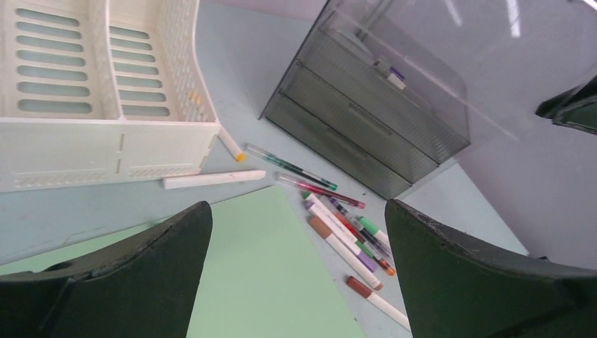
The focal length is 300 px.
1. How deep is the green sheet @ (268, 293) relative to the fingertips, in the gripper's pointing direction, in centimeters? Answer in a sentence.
Along the tool axis, the green sheet @ (268, 293) sits beyond the tool tip by 1.7 cm.
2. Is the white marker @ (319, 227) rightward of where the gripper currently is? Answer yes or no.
Yes
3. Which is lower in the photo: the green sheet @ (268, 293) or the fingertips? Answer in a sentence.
In the photo, the green sheet @ (268, 293) appears lower than the fingertips.
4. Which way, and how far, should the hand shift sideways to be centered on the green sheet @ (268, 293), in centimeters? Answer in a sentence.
The sideways correction needed to align the end effector with the green sheet @ (268, 293) is 3.0 cm left.
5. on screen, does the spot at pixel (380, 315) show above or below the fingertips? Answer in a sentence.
In the photo, the spot at pixel (380, 315) is below the fingertips.
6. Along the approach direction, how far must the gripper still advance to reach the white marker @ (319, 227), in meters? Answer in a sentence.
The approach depth from the fingertips to the white marker @ (319, 227) is about 0.107 m.
